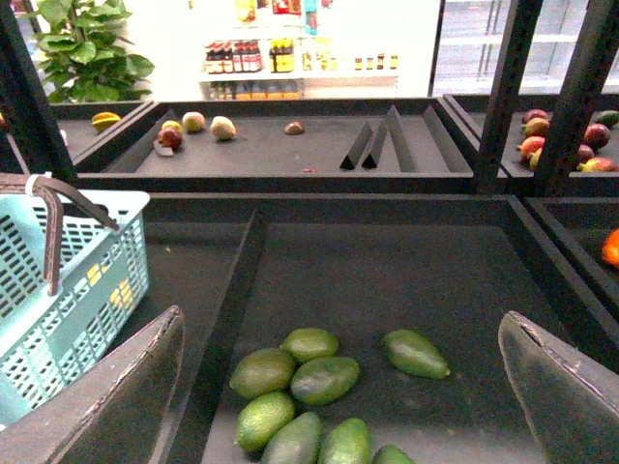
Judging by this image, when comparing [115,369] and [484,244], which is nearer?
[115,369]

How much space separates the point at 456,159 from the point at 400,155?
186mm

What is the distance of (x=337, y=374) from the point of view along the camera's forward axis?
51.4 centimetres

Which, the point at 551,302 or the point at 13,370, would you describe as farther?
the point at 551,302

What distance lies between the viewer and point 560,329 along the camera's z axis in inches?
24.66

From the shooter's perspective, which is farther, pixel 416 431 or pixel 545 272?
pixel 545 272

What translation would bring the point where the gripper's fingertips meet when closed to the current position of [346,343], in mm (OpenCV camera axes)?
(50, 146, 505)

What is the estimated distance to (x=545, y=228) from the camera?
2.494ft

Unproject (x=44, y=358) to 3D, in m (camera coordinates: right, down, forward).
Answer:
(-0.312, 0.143, 0.450)

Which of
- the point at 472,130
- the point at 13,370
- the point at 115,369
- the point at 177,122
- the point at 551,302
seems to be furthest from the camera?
the point at 177,122

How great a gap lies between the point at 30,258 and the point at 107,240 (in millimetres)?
275

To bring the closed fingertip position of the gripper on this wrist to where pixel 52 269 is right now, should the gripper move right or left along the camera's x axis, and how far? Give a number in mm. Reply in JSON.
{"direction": "left", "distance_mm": 293}

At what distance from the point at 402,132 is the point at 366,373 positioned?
98.4cm

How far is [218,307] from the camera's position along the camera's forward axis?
1.976 feet

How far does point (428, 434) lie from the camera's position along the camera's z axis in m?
0.48

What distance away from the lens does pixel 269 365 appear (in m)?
0.52

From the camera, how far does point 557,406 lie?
79 millimetres

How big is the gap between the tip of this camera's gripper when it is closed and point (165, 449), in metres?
0.43

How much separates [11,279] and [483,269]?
2.845 ft

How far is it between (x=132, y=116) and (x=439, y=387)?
141.8cm

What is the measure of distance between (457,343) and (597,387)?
577 mm

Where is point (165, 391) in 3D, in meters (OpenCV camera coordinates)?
(-0.034, 0.036, 0.089)

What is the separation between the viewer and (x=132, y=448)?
7.7cm

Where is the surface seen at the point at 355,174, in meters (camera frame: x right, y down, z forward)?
(0.115, -0.157, 0.976)

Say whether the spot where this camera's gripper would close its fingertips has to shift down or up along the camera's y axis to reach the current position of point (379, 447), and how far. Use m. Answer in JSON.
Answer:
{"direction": "down", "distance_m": 0.236}

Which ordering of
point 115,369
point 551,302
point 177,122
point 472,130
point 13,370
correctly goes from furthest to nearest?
point 177,122 > point 472,130 > point 551,302 > point 13,370 > point 115,369

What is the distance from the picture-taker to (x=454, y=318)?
64.9cm
